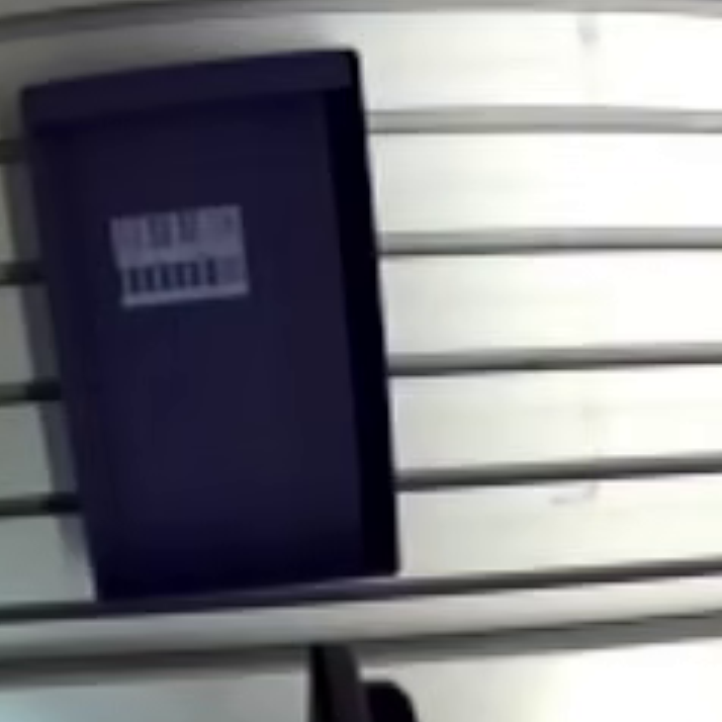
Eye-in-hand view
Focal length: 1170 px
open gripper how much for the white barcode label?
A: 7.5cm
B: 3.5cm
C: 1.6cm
B
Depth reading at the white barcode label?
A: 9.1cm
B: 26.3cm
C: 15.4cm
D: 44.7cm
D
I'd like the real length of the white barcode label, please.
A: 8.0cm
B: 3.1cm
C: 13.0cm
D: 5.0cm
D
